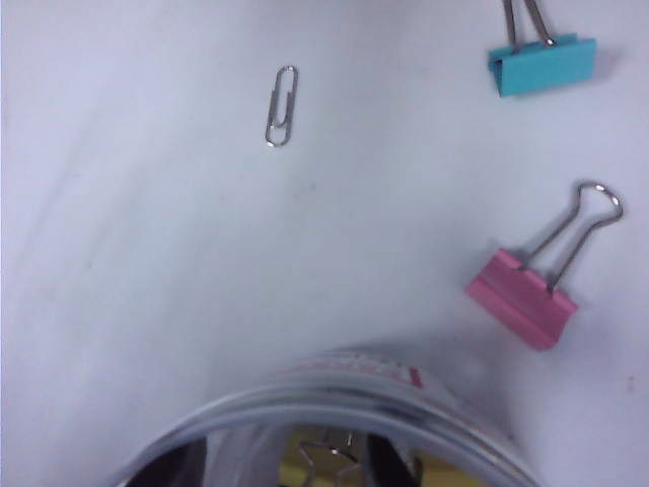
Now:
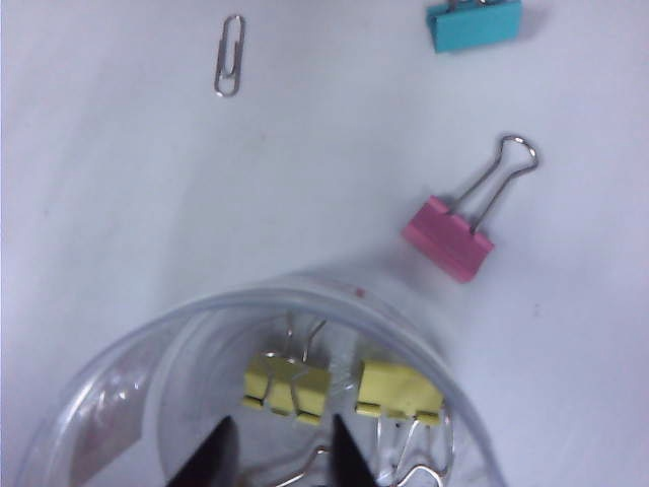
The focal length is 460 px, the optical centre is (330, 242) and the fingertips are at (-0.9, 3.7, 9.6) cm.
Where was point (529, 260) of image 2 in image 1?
[620, 324]
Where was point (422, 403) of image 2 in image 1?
out of view
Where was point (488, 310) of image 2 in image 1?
[572, 384]
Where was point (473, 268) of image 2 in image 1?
[552, 333]
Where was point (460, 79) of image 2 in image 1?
[529, 124]
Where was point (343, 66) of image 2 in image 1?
[399, 114]
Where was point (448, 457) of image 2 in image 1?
out of view
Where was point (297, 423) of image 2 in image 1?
out of view
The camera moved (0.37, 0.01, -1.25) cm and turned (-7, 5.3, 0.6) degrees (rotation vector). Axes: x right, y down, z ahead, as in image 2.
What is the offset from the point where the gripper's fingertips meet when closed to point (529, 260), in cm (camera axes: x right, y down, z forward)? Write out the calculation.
Same point in image 1: (620, 324)
Lens distortion: small
With the camera's turn undone = (620, 324) rotated by (7, -5.3, -0.6) degrees = (561, 262)
Disparity in x = 561 - 529 = 32 px
Pixels from centre = 561 - 330 = 231 px
Depth = (focal length * move right - pixels from centre * move ahead) / disparity = (460 * 0.37 - 231 * (-1.25)) / 32 = (170.2 - (-288.75)) / 32 = 458.95 / 32 = 14.3 cm
Right of the camera = (x - centre x) * depth / focal length = (529 - 330) * 14.3 / 460 = 6.2 cm
Down from the camera = (y - centre y) * depth / focal length = (260 - 242) * 14.3 / 460 = 0.6 cm
From the fingertips = (right, down, depth) - fingertips = (6.2, 0.6, 14.3) - (-0.9, 3.7, 9.6) = (7.1, -3.1, 4.7) cm
Between the fingers? no
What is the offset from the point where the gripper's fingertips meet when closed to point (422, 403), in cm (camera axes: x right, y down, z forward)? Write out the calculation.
Same point in image 1: out of view, so can't triangulate
Estimated depth: about 14.3 cm
Right of the camera = (x - centre x) * depth / focal length = (422 - 330) * 14.3 / 460 = 2.9 cm
Down from the camera = (y - centre y) * depth / focal length = (403 - 242) * 14.3 / 460 = 5.0 cm
From the fingertips = (right, down, depth) - fingertips = (2.9, 5.0, 14.3) - (-0.9, 3.7, 9.6) = (3.8, 1.3, 4.7) cm
Between the fingers? no
